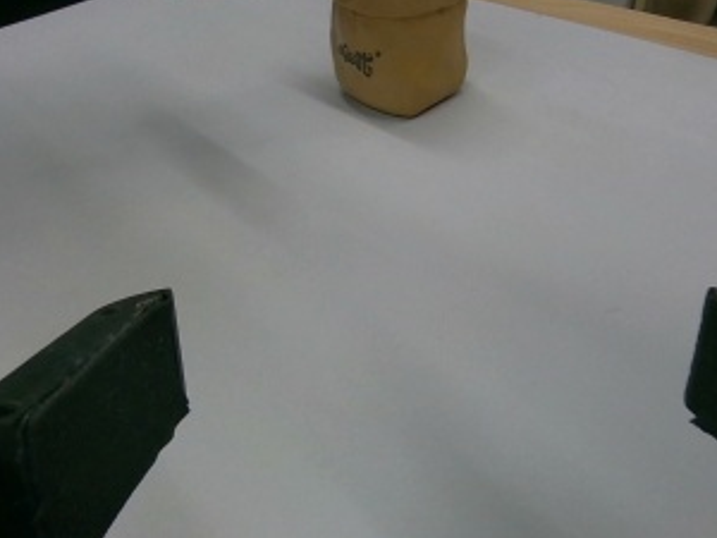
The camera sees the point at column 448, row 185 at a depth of 25.7 centimetres.
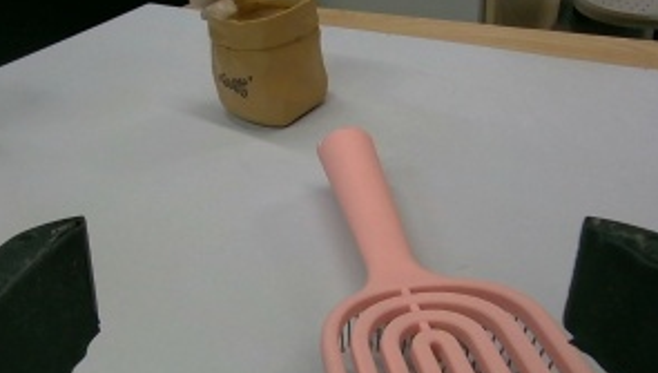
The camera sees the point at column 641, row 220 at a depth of 22.6 centimetres.
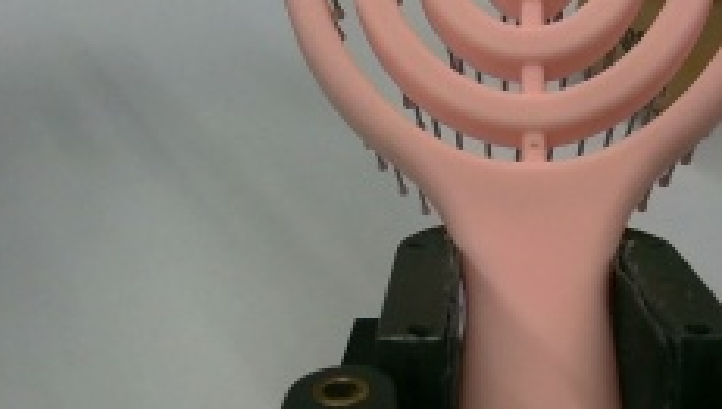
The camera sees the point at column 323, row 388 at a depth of 7.2 centimetres.
